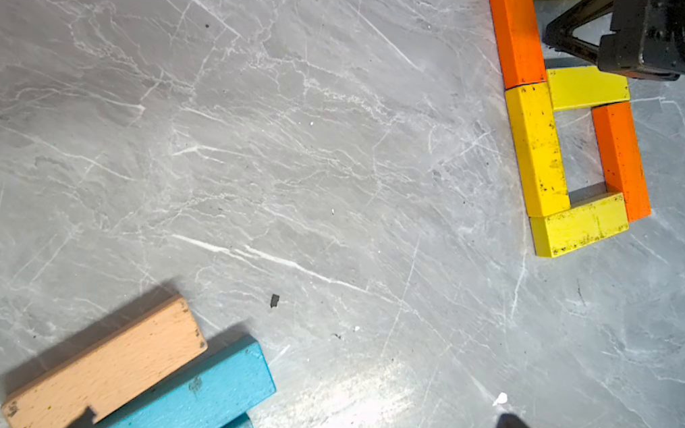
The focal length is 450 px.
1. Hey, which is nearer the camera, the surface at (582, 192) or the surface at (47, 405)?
the surface at (47, 405)
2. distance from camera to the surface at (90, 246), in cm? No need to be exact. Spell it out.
twenty-two centimetres
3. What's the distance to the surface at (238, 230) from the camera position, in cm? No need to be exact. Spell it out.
twenty-five centimetres
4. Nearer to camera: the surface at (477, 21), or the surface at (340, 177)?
the surface at (340, 177)
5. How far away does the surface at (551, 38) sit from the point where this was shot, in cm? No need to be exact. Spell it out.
thirty-six centimetres
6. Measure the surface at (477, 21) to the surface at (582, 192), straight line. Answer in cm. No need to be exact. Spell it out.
sixteen centimetres
